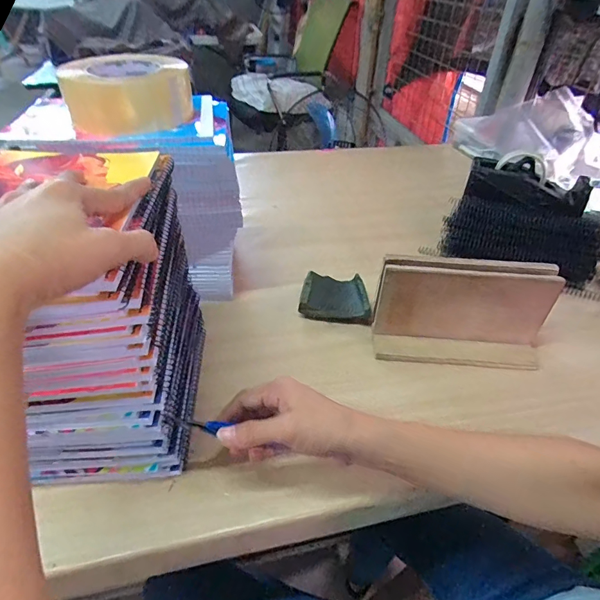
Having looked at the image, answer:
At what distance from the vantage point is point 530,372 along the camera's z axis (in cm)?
48.5

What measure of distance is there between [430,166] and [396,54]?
111.6 cm

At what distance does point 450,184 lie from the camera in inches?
36.20

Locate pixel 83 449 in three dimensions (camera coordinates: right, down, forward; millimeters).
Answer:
(-178, 123, 331)

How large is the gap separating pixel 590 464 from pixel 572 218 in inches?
21.49

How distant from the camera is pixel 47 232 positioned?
201 millimetres

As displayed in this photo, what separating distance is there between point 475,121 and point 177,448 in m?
1.057

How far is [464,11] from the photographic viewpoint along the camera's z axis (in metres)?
1.286

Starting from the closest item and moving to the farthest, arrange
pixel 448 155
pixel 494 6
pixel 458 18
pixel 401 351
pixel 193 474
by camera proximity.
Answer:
pixel 193 474 < pixel 401 351 < pixel 448 155 < pixel 494 6 < pixel 458 18

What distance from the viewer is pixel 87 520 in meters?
0.342

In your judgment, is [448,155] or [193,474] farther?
[448,155]

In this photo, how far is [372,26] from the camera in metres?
1.961

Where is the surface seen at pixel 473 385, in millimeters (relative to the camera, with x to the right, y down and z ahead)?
(200, 99, 464)

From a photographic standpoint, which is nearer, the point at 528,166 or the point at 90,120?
the point at 90,120

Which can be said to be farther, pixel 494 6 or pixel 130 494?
pixel 494 6

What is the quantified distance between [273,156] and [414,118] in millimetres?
1144

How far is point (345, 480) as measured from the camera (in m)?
0.371

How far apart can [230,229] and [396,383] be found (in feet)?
0.889

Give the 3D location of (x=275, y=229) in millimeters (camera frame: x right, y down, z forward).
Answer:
(-43, -124, 709)

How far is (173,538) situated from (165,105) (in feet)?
1.357

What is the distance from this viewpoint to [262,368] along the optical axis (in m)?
0.469

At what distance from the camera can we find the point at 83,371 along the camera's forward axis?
27.6 centimetres

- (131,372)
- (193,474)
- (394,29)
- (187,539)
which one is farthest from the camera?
(394,29)
